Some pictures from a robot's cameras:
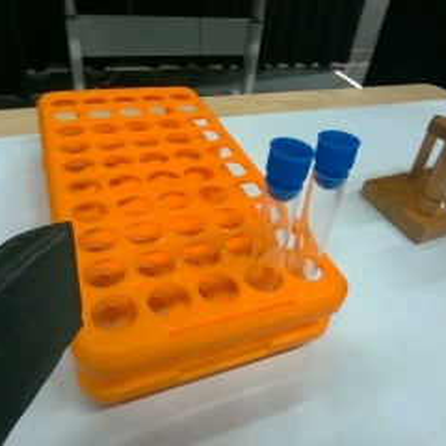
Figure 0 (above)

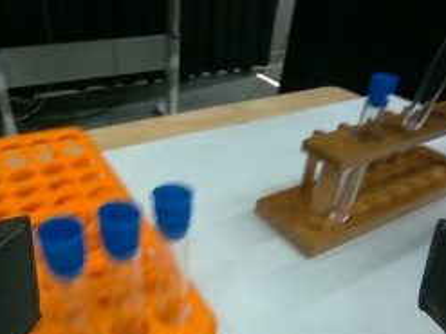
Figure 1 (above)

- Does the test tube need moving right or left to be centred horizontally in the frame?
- Right.
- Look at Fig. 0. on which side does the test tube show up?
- Right.
